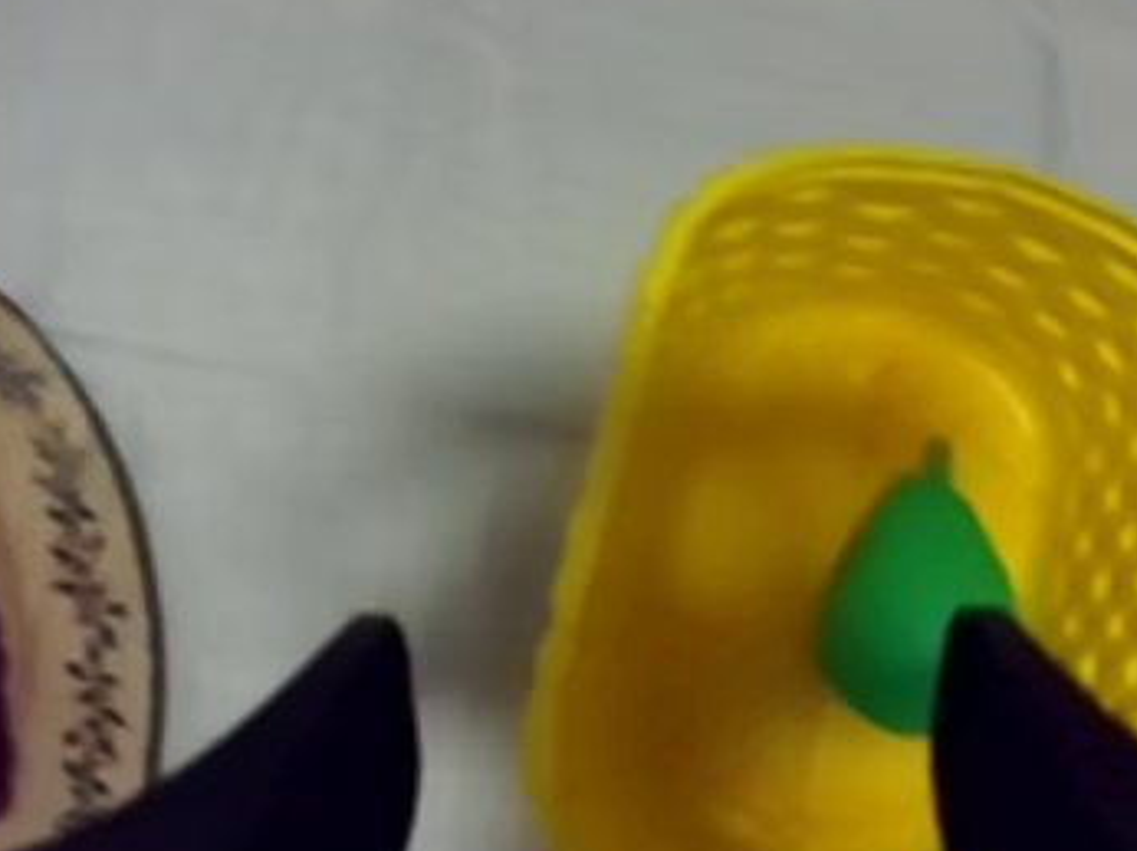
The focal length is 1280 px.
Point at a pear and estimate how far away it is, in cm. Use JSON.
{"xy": [908, 589], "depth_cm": 36.9}
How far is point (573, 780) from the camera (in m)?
0.302
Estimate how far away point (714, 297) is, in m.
0.372
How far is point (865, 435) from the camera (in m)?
0.427
